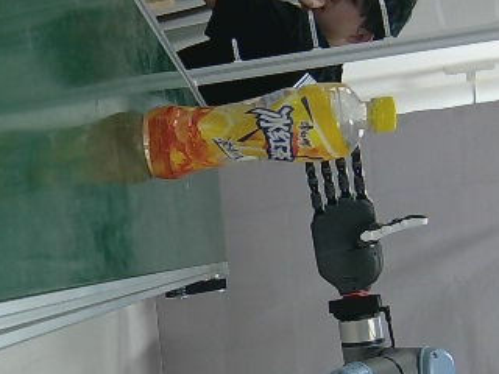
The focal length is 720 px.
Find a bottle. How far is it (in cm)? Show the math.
Pixel: (315, 122)
Opposite edges: (266, 96), (273, 159)
Apparent size = sqrt((273 - 266)^2 + (159 - 96)^2) = 63 px
Actual size ≈ 5.7 cm
Distance = focal length * actual size / apparent size = 720 * 5.7 / 63 = 65.1 cm
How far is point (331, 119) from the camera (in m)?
0.637
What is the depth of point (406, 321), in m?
1.529
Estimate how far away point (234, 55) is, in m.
1.616
